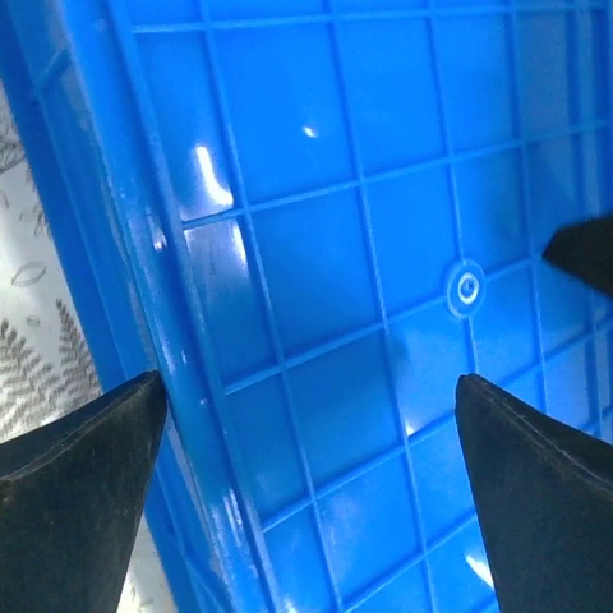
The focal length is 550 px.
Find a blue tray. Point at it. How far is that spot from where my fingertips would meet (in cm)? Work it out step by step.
Where the fingertips would meet: at (312, 381), depth ≈ 14.9 cm
Blue tray: at (316, 165), depth ≈ 13.8 cm
Ahead = object depth - fingertip depth = 13.8 - 14.9 = -1.1 cm
Right of the fingertips ≈ 0.1 cm
Down from the fingertips ≈ -5.6 cm
Straight-line distance = √(ahead² + right² + down²) = √((-1.1)² + 0.1² + (-5.6)²) = 5.7 cm
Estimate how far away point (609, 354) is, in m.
0.223
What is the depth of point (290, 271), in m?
0.138
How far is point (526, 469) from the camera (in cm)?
10.0
